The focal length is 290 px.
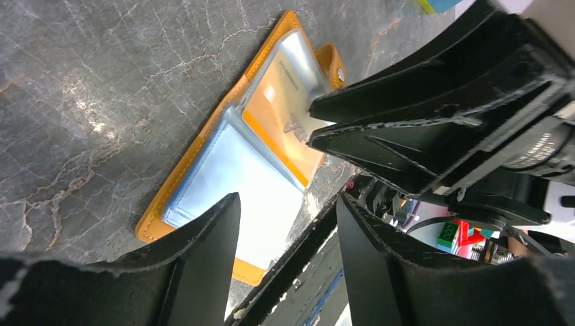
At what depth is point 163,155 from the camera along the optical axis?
14.4 centimetres

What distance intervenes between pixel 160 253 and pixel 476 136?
16.1 centimetres

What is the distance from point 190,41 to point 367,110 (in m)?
0.116

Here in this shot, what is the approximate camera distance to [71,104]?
11.2 centimetres

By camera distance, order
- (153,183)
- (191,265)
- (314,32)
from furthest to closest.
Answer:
(314,32) > (153,183) > (191,265)

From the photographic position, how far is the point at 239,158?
0.549 ft

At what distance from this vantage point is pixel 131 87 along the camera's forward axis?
127 mm

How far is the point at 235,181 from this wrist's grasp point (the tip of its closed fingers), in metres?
0.037

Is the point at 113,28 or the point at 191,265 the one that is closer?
the point at 191,265

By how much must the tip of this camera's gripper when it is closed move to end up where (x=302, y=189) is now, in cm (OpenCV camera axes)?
(0.9, 0.0, 6.8)

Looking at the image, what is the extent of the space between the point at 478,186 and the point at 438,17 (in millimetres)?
263

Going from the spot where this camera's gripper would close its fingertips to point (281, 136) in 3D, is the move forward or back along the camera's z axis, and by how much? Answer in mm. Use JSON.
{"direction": "forward", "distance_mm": 40}

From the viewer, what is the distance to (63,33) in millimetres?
106

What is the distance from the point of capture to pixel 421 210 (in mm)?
482

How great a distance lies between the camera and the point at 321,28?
22.0cm

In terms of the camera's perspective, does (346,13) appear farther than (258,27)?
Yes

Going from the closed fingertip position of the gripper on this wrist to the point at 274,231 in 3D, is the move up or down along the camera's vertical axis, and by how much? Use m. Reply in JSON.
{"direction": "down", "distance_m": 0.028}

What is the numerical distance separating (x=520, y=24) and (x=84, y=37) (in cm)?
20.2

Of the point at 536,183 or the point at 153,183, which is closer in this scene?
the point at 153,183

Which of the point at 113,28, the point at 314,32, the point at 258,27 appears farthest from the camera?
the point at 314,32

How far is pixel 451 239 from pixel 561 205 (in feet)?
1.373

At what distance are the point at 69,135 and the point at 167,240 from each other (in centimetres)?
6.5

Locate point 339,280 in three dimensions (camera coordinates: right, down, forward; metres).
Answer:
(0.050, 0.124, 0.314)

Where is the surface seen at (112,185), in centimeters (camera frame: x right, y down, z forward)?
(-7.9, 0.9, 12.8)

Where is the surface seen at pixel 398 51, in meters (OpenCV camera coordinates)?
(0.122, -0.129, 0.336)

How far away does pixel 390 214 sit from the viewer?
1.205 feet

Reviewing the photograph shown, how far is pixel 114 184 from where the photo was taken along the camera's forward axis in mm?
129
